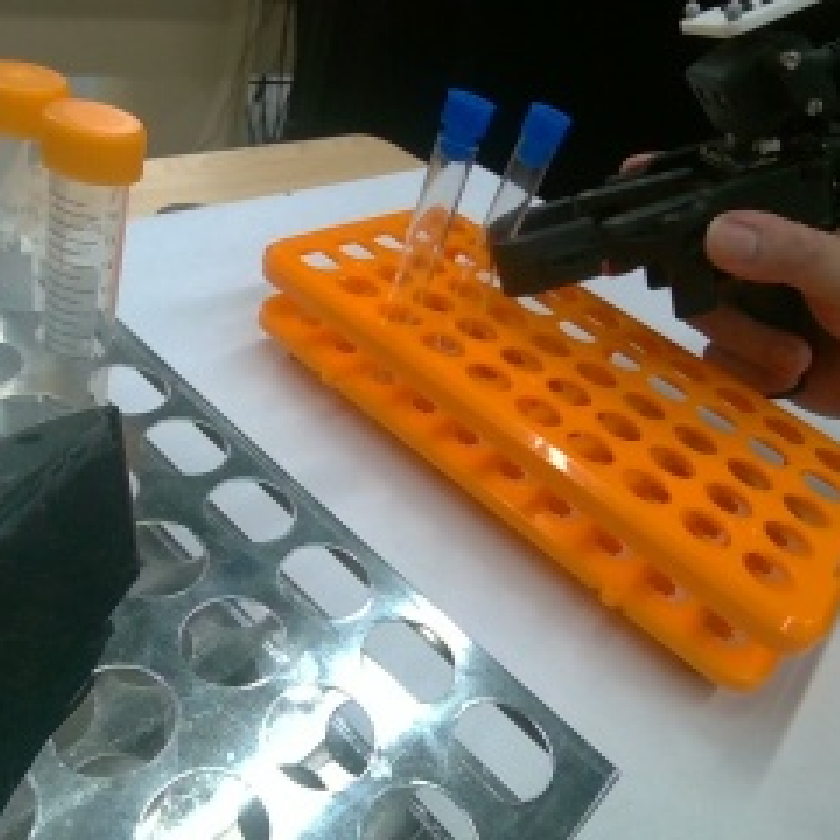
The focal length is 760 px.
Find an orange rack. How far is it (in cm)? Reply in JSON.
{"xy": [691, 498], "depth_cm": 25.1}
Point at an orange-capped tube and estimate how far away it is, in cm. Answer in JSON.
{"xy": [96, 138], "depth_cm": 15.4}
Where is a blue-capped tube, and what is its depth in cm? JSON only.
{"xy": [470, 110], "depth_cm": 25.0}
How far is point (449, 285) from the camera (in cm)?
32.7
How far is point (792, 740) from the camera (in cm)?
24.7
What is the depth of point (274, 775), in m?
0.120
